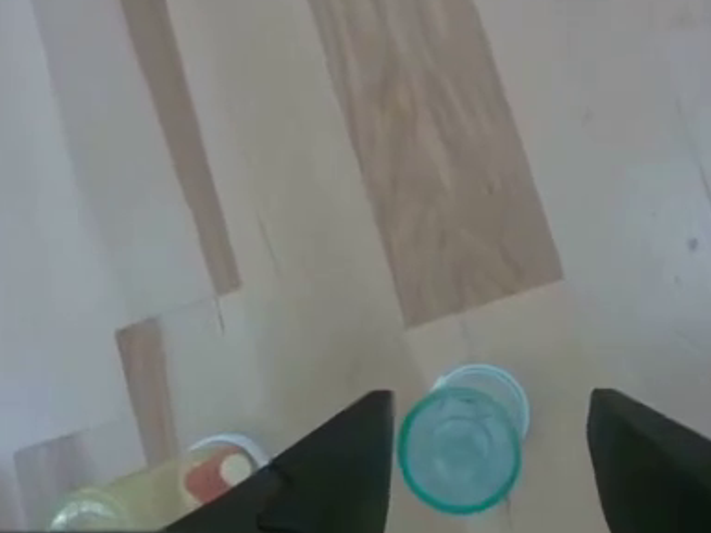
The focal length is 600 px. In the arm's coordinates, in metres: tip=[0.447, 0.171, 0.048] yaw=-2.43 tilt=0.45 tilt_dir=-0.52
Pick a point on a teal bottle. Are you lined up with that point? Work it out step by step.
Teal bottle: at (461, 448)
Where the gripper would land: (492, 409)
Error right in the picture ≈ -0.005 m
Error up in the picture ≈ -0.006 m
Picture right, in the arm's axes = (cos(yaw), sin(yaw)) = (cos(-2.43), sin(-2.43)) = (-0.757, -0.653)
Picture up, in the arm's axes = (-sin(yaw), cos(yaw)) = (0.653, -0.757)
Move = error right · picture right + error up · picture up = -0.005 · (-0.757, -0.653) + (-0.006) · (0.653, -0.757) = (0.000, 0.008) m
New position = tip + move = (0.447, 0.171) + (0.000, 0.008) = (0.447, 0.179) m
Distance to move = √(0.000² + 0.008²) = 0.008 m
Lined up (within 0.02 m)? 0.008 < 0.02, so yes
